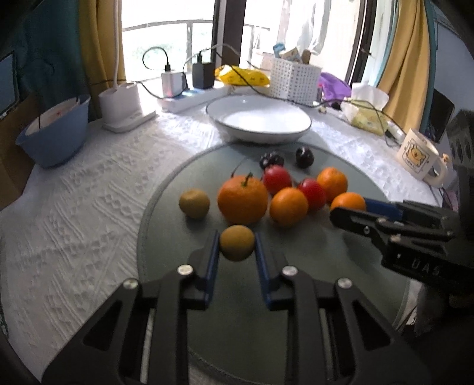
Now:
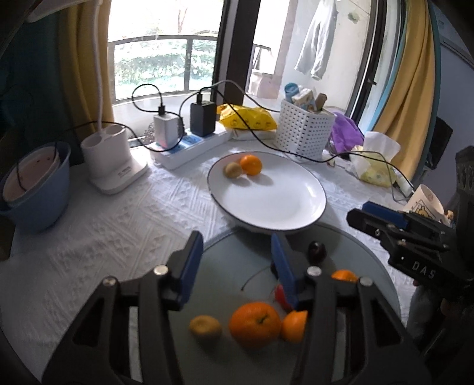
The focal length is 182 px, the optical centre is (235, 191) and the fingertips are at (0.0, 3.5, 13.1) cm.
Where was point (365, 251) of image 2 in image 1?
[355, 170]
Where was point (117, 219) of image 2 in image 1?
[128, 144]
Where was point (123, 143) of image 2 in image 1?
[135, 94]
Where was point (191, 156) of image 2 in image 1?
[194, 103]
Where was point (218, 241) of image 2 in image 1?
[214, 149]
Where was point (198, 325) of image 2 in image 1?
[187, 193]
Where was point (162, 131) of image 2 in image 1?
[168, 82]
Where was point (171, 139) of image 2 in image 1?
[176, 89]
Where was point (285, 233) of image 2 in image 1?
[273, 140]
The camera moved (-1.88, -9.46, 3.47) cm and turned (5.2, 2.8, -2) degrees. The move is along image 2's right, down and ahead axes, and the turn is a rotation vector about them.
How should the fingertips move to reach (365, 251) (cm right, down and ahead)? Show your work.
Match in image 1: (355, 170)
Lens distortion: too large to triangulate
Depth by eye ≈ 21.3 cm
Right of the camera ≈ 19.7 cm
Down from the camera ≈ 9.1 cm
From the fingertips = (right, down, depth) - fingertips = (19.7, 9.1, 21.3) - (0.0, 3.5, 13.1) = (19.7, 5.6, 8.2) cm
Between the fingers? no
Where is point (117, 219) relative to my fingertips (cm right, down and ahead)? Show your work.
Match in image 1: (128, 144)
Lens distortion: too large to triangulate
Depth by eye ≈ 20.7 cm
Right of the camera ≈ -16.0 cm
Down from the camera ≈ 3.8 cm
From the fingertips = (right, down, depth) - fingertips = (-16.0, 3.8, 20.7) - (0.0, 3.5, 13.1) = (-16.0, 0.3, 7.6) cm
Between the fingers? no
